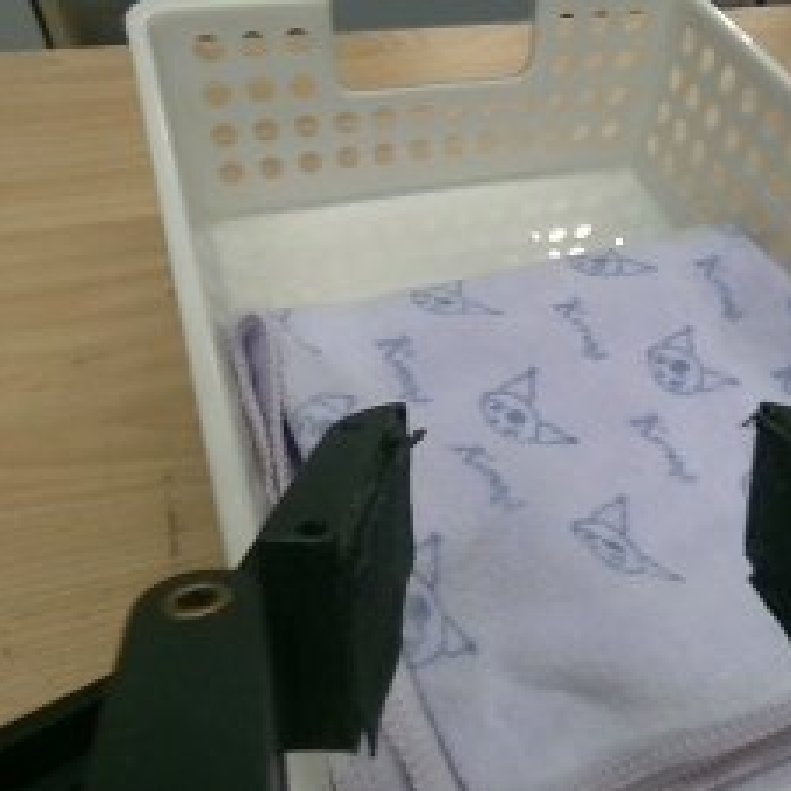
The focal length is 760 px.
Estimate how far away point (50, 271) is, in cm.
27.4
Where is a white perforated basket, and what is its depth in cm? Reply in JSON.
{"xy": [348, 194], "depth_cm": 31.0}
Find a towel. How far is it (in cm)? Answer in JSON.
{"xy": [603, 673], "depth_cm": 17.1}
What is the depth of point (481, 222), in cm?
31.7
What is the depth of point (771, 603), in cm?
9.6
